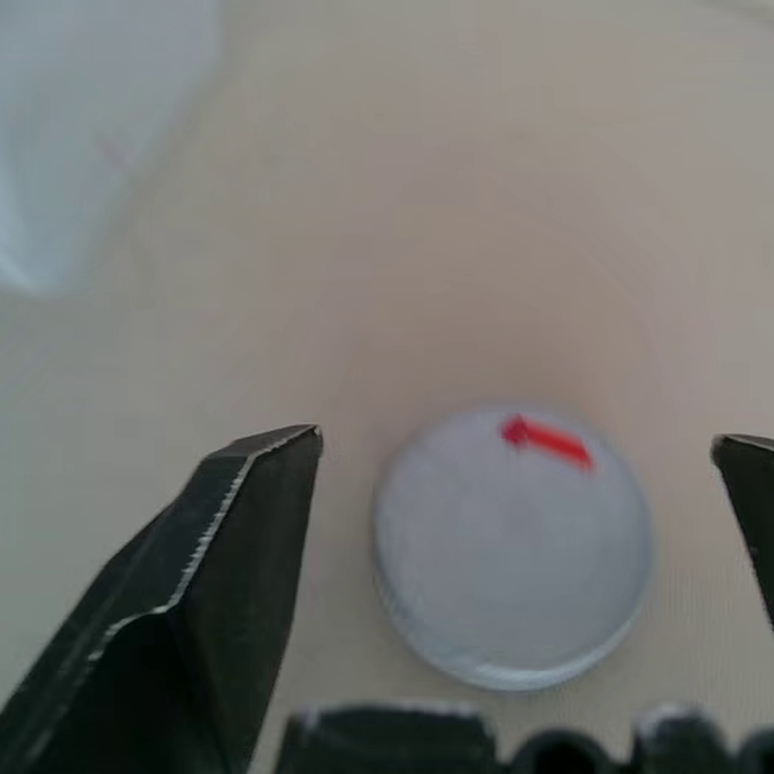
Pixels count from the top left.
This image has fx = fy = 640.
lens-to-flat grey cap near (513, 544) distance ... 0.115m
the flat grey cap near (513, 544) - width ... 0.050m
